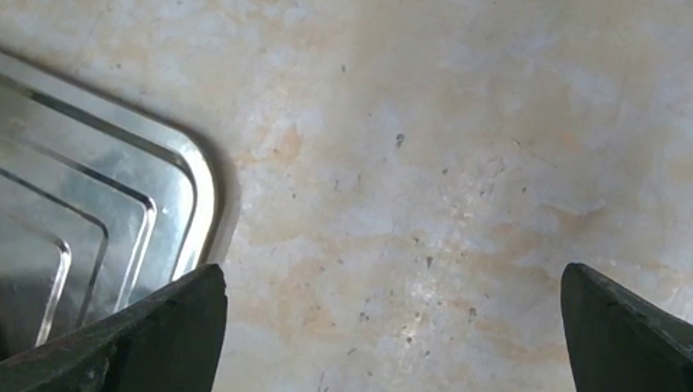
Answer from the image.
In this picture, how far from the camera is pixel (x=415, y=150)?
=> Roughly 28.2cm from the viewpoint.
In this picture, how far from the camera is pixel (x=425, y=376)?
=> Roughly 28.0cm from the viewpoint.
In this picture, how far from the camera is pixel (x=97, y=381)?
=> Roughly 8.9cm from the viewpoint.
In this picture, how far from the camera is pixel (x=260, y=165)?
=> Roughly 31.4cm from the viewpoint.
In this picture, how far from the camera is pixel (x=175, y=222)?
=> Roughly 33.1cm from the viewpoint.
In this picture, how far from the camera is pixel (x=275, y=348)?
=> Roughly 31.1cm from the viewpoint.
